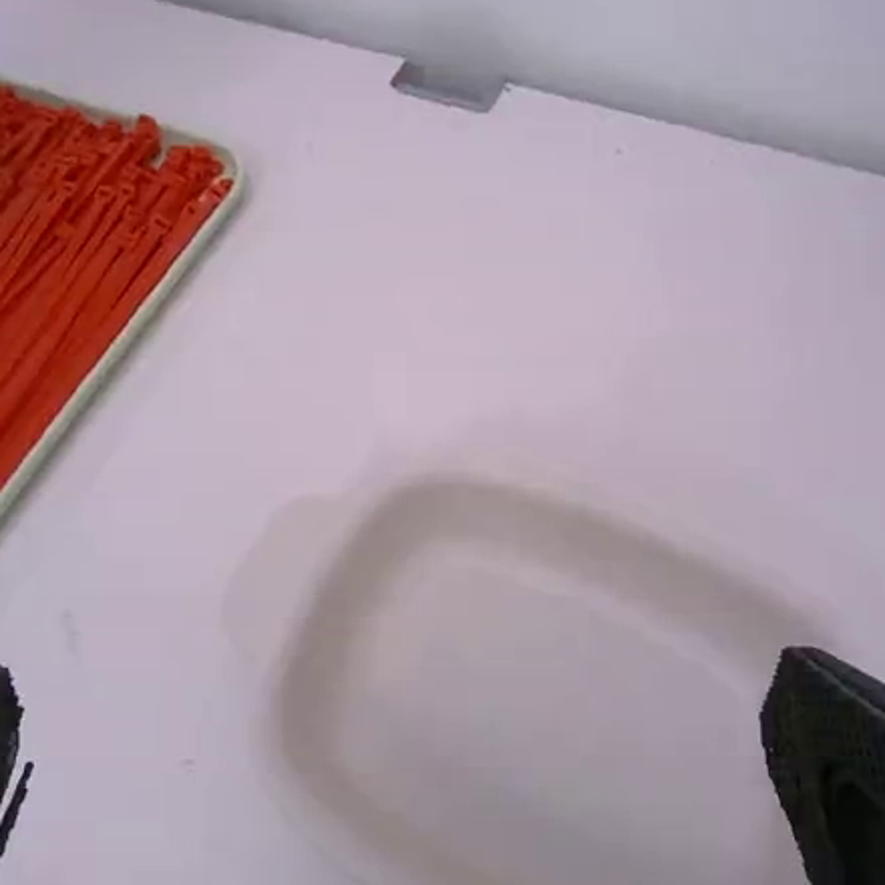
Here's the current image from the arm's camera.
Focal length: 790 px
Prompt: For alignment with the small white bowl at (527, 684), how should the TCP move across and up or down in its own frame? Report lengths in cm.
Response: right: 5.0 cm and down: 14.4 cm

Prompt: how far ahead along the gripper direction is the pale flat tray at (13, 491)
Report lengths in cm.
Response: 21.3 cm

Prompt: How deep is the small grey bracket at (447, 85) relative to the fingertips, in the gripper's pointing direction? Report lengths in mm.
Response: 446 mm

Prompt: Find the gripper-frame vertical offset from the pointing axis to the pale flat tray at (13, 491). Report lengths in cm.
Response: down: 10.3 cm

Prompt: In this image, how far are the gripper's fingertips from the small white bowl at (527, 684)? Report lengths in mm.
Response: 212 mm

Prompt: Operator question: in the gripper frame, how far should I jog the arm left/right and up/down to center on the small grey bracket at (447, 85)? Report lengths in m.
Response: right: 0.033 m and up: 0.042 m

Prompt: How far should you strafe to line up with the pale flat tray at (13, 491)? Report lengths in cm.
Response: left: 16.1 cm

